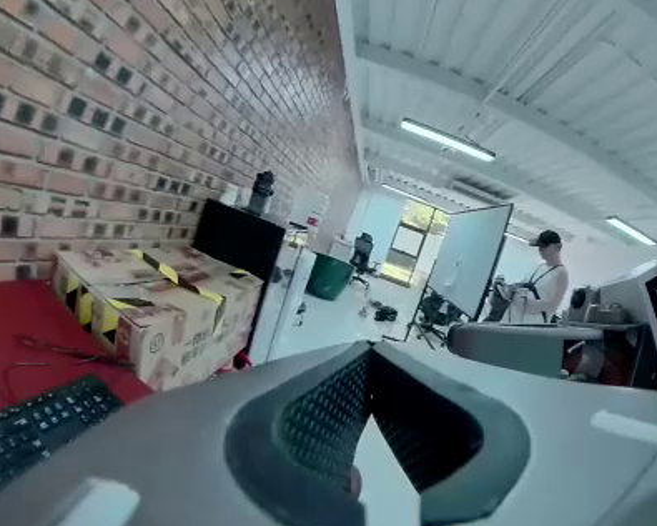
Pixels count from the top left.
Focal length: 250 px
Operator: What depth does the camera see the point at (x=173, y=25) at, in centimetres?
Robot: About 48.6 centimetres from the camera.
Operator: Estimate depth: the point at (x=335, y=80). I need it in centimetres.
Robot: Approximately 176.5 centimetres.
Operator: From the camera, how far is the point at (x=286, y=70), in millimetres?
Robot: Looks like 1118 millimetres.
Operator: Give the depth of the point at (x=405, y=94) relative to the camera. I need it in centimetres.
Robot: Somewhere near 248.2 centimetres.
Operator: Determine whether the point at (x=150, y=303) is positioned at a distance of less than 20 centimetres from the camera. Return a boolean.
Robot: false
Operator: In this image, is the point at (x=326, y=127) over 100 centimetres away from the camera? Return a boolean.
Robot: true
